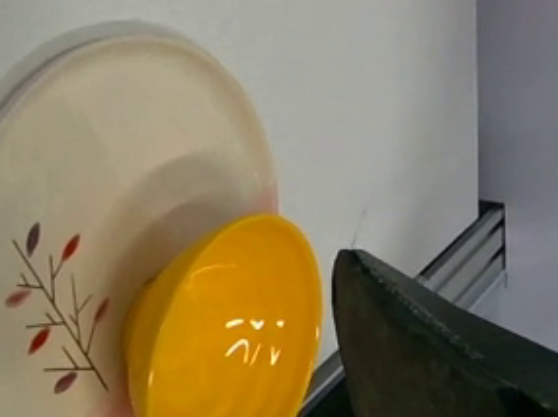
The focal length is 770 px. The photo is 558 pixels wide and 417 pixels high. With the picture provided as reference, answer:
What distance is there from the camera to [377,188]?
1.844 ft

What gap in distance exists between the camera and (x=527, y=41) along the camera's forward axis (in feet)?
2.331

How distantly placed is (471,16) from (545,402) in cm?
63.1

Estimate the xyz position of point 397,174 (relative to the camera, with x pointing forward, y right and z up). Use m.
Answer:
(0.584, 0.085, 0.026)

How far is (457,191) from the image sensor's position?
0.691 meters

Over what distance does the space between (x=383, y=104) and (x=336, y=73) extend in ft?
0.230

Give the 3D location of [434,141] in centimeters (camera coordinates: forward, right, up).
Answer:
(63.5, 12.2, 5.5)

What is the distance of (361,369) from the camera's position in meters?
0.134

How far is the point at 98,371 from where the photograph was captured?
1.107 ft

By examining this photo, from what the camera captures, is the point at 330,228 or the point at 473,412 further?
the point at 330,228

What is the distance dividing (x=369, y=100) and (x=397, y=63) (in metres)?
0.049

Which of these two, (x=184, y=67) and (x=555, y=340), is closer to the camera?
(x=184, y=67)

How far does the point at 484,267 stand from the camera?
772mm

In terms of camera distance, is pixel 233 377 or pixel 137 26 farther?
pixel 233 377

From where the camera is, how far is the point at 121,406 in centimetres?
35.5

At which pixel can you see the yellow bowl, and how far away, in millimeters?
(227, 355), 373 millimeters

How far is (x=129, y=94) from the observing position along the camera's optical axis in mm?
330

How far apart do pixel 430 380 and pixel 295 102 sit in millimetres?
364
